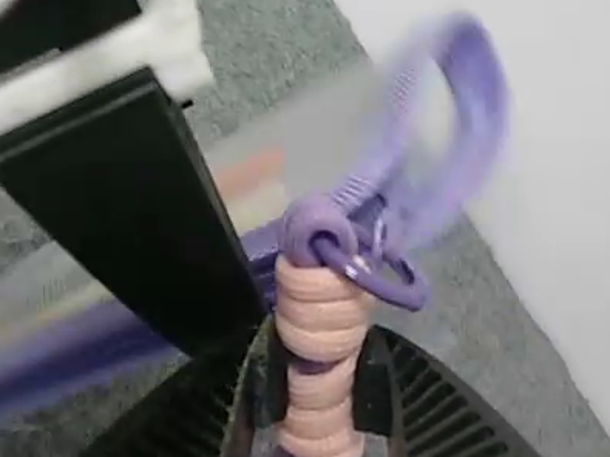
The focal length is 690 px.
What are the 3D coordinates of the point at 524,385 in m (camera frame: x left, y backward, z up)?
(-0.155, -0.483, -0.111)

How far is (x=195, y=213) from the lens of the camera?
0.120 meters

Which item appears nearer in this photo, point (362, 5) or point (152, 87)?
point (152, 87)

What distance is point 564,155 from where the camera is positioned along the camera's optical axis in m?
0.490

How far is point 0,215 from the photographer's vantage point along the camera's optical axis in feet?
1.045

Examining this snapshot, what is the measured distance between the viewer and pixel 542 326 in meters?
0.527

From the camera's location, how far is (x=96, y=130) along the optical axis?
10.1 cm

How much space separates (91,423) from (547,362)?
0.340 m

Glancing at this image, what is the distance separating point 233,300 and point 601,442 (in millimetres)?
459

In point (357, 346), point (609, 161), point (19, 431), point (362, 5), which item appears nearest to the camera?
point (357, 346)

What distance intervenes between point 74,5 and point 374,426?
0.275 ft

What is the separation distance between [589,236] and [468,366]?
0.140 meters

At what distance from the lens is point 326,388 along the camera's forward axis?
0.128m

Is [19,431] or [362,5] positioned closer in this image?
[19,431]

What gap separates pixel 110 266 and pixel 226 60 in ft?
1.104

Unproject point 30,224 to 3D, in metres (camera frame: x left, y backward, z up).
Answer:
(0.121, -0.324, 0.002)

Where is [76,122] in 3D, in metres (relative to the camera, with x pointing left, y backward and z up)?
(0.031, -0.099, 0.015)

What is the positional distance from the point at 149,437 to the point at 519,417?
0.415 meters

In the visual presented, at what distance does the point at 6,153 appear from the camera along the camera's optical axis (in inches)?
3.87

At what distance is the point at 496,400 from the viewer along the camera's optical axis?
459 millimetres

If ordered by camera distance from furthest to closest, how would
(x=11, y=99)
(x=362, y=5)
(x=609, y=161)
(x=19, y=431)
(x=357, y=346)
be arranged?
(x=362, y=5) > (x=609, y=161) > (x=19, y=431) > (x=357, y=346) > (x=11, y=99)

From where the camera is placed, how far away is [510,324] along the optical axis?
50.2 cm

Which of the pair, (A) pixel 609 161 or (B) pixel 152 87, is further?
(A) pixel 609 161
